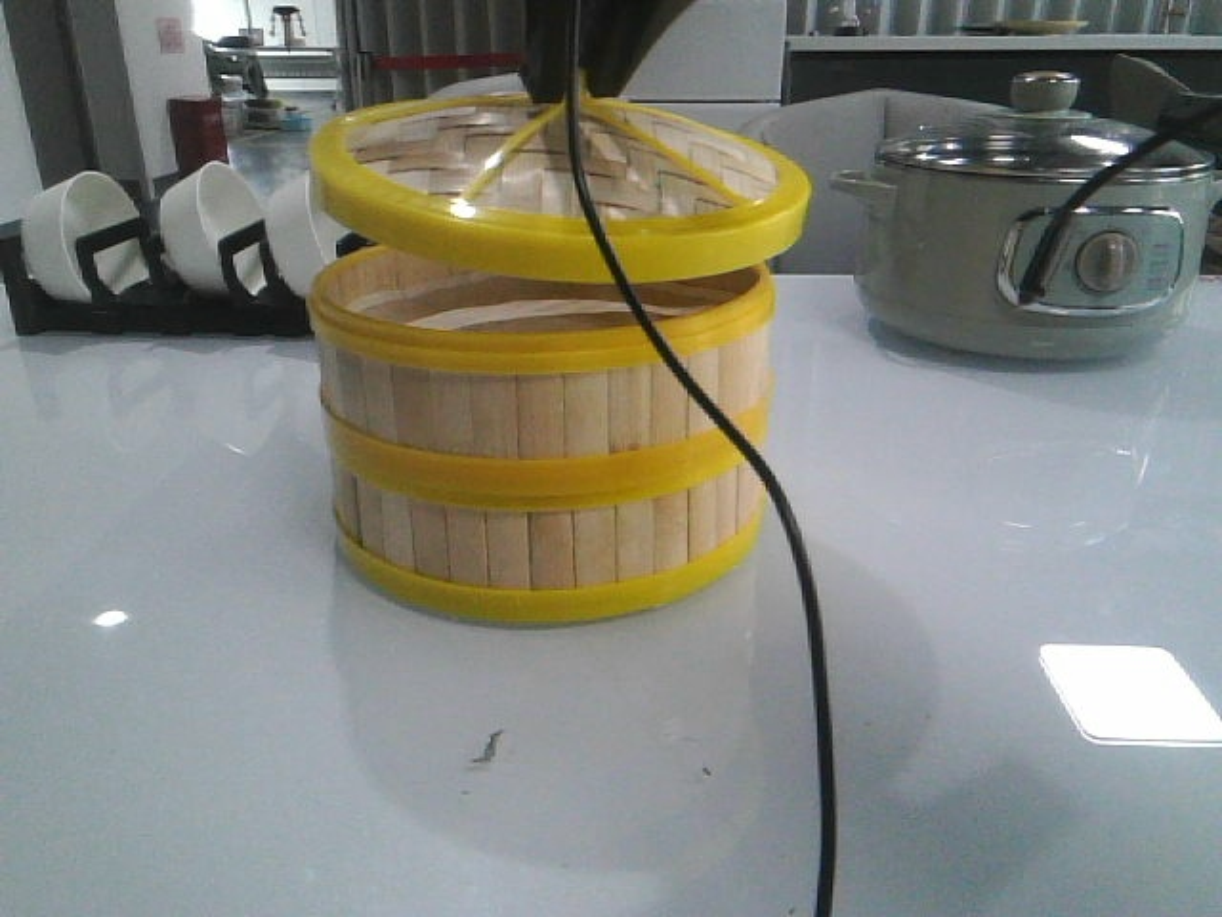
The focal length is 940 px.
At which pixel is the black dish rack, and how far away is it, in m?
(123, 291), 0.845 m
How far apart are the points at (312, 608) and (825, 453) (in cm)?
30.8
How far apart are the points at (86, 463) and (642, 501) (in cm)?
36.8
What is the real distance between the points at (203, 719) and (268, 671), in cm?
3.3
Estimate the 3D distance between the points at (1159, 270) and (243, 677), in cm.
62.2
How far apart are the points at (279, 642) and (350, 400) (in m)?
0.107
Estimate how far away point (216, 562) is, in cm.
45.6
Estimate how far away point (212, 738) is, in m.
0.342
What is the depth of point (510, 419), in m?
0.364
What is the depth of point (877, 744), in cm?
33.8
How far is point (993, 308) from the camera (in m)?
0.659
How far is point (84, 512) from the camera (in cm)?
50.3
